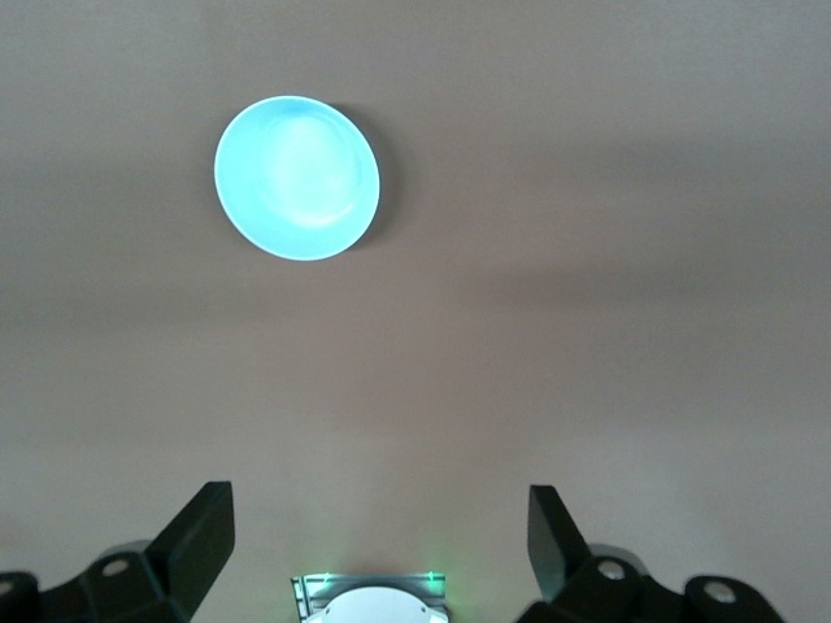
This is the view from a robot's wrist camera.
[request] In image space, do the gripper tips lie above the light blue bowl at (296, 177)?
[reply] No.
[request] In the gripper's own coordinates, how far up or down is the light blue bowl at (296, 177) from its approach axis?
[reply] It's 14.1 centimetres up.
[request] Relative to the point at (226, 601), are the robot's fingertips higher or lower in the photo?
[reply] In the photo, the robot's fingertips appear higher than the point at (226, 601).
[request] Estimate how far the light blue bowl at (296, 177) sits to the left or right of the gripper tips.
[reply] Just about 8.6 centimetres left.
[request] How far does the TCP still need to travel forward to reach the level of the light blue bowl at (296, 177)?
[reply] It's 26.3 centimetres.
